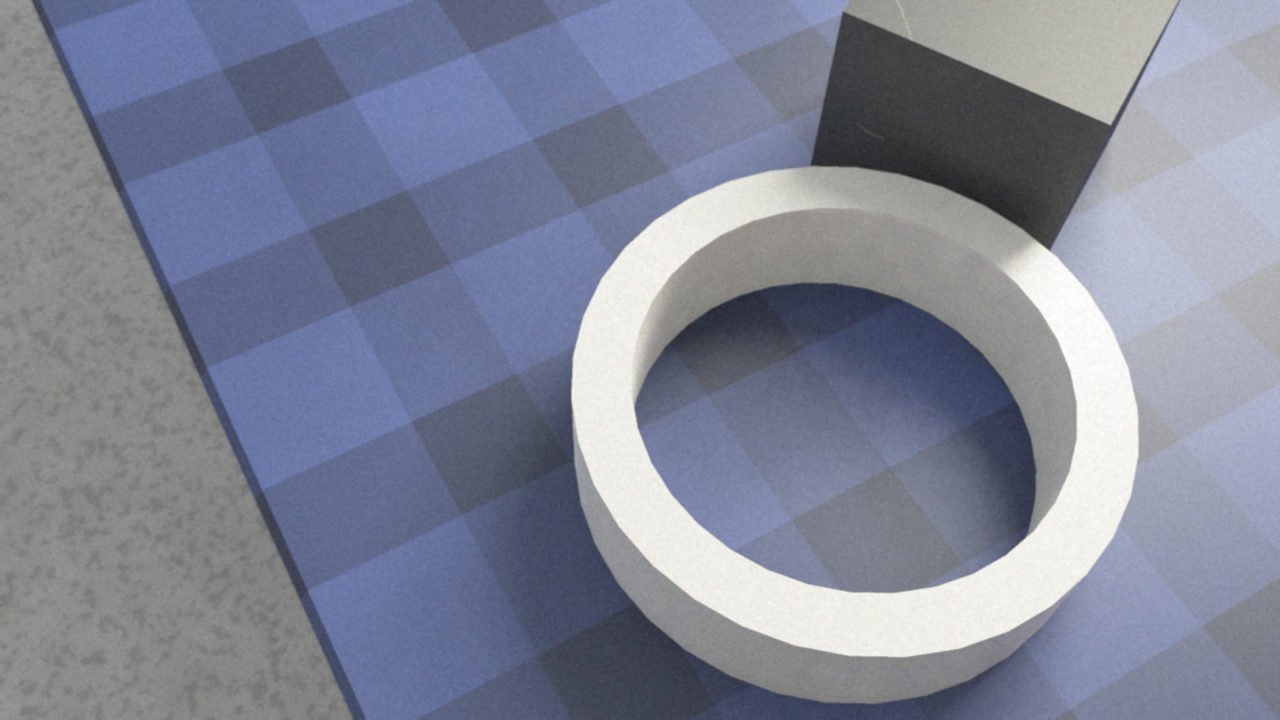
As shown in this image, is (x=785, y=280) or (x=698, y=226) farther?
(x=785, y=280)

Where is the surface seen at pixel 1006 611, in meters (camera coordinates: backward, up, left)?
(-0.193, -0.039, -0.056)

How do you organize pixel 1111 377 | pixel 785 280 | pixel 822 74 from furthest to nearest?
pixel 822 74
pixel 785 280
pixel 1111 377

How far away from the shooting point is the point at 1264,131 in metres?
0.279

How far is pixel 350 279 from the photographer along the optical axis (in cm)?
25.2

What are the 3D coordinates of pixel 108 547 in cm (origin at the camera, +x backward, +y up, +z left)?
(-114.3, -17.1, 48.4)

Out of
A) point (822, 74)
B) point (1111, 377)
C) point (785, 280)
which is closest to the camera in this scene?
point (1111, 377)

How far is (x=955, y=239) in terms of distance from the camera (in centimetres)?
23.1

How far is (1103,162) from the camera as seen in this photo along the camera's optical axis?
27.3 cm

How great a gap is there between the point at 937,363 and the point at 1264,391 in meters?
0.063

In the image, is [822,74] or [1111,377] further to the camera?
[822,74]

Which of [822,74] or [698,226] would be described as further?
[822,74]

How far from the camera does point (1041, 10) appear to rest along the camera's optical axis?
225mm

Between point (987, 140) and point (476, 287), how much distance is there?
0.102 meters

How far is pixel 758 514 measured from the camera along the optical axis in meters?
0.227

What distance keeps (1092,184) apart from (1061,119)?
5.9cm

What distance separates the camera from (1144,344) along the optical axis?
0.815ft

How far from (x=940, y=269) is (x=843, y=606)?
77mm

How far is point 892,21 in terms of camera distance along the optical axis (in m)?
0.223

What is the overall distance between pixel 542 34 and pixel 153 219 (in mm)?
96

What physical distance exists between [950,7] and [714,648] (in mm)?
120

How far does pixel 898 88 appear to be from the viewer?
231 millimetres

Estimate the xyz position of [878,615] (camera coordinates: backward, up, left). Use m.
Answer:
(-0.192, -0.039, -0.037)
